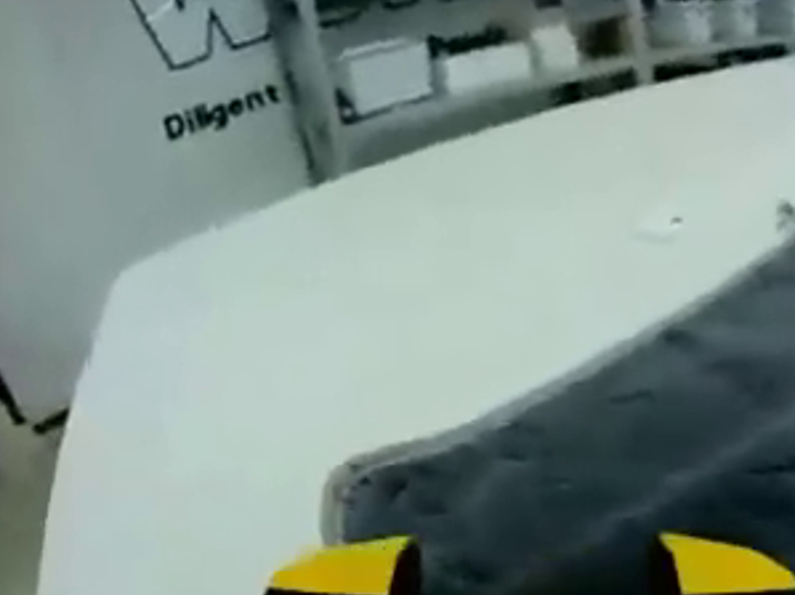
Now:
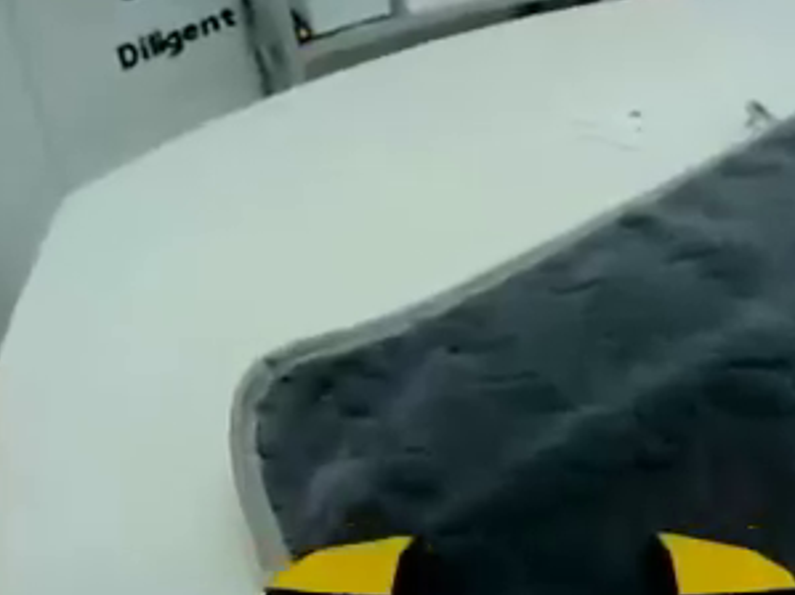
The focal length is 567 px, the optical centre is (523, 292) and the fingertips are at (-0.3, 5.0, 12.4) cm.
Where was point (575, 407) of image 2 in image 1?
[619, 506]
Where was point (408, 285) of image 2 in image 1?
[471, 395]
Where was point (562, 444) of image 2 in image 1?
[606, 540]
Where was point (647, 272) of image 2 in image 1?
[687, 383]
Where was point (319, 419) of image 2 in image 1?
[396, 515]
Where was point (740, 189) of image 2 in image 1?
[773, 298]
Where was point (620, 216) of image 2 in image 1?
[663, 330]
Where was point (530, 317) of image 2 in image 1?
[582, 426]
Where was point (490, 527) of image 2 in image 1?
out of view
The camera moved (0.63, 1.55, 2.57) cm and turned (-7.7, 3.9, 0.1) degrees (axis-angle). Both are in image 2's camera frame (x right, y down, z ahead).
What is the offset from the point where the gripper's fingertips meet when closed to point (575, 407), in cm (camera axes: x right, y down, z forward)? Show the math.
In image 1: (619, 506)
Lens distortion: too large to triangulate
Estimated depth ≈ 16.3 cm
Right of the camera = (x − centre x) × depth ÷ focal length = (575 − 523) × 16.3 ÷ 567 = 1.5 cm
Down from the camera = (y − centre y) × depth ÷ focal length = (407 − 292) × 16.3 ÷ 567 = 3.3 cm
From the fingertips = (right, down, depth) − fingertips = (1.5, 3.3, 16.3) − (-0.3, 5.0, 12.4) = (1.8, -1.7, 3.9) cm
Between the fingers? no
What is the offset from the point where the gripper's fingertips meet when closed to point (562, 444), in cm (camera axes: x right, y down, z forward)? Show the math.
In image 1: (606, 540)
Lens distortion: too large to triangulate
Estimated depth ≈ 15.0 cm
Right of the camera ≈ 1.1 cm
Down from the camera ≈ 4.2 cm
From the fingertips = (right, down, depth) − fingertips = (1.1, 4.2, 15.0) − (-0.3, 5.0, 12.4) = (1.4, -0.8, 2.6) cm
Between the fingers? no
